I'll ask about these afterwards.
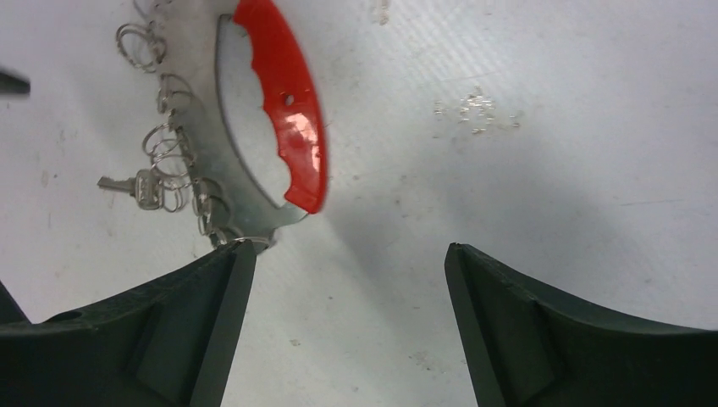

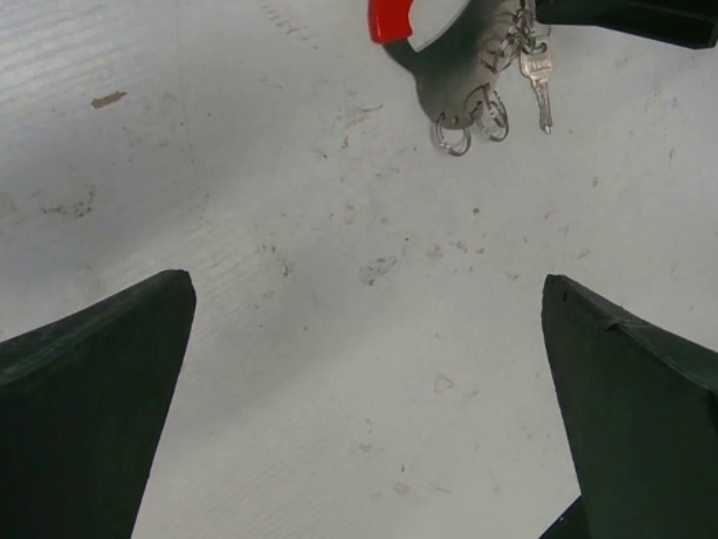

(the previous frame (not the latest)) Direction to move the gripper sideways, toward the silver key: left.
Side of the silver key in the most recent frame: right.
